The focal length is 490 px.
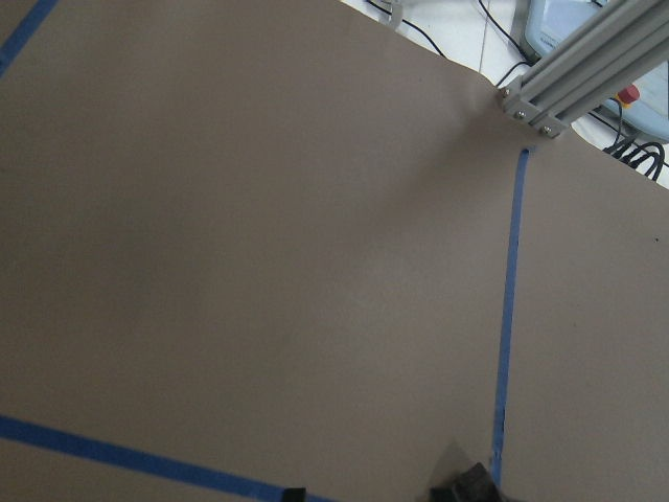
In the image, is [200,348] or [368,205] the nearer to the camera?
[200,348]

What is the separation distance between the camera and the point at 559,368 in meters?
0.400

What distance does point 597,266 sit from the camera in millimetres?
458

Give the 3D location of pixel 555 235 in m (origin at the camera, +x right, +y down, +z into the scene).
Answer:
(0.204, -0.017, 0.449)

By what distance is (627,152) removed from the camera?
660 mm

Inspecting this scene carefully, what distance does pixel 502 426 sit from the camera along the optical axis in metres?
0.360

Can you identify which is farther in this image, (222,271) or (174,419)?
(222,271)

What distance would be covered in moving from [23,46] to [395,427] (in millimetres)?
344

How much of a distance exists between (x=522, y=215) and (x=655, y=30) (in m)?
0.171

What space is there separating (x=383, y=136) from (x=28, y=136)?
0.252 metres

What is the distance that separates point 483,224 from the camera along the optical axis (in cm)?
41.7

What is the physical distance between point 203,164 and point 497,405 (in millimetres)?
275

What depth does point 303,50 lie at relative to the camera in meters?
0.399

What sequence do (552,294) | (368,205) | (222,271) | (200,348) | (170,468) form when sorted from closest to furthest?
1. (170,468)
2. (200,348)
3. (222,271)
4. (368,205)
5. (552,294)

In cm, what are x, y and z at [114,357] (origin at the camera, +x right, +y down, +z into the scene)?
(-12.3, 5.8, 27.1)

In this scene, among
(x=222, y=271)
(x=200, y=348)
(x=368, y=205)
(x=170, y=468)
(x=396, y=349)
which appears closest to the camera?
(x=170, y=468)

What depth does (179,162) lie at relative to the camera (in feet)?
1.062

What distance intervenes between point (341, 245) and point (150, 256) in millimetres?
131

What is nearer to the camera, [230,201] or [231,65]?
[230,201]

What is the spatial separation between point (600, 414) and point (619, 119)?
0.461m

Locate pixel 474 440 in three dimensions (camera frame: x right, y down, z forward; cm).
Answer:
(9.9, 13.3, 34.6)

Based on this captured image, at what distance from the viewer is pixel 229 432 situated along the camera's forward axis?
0.282 m

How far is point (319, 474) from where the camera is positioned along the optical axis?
0.969ft
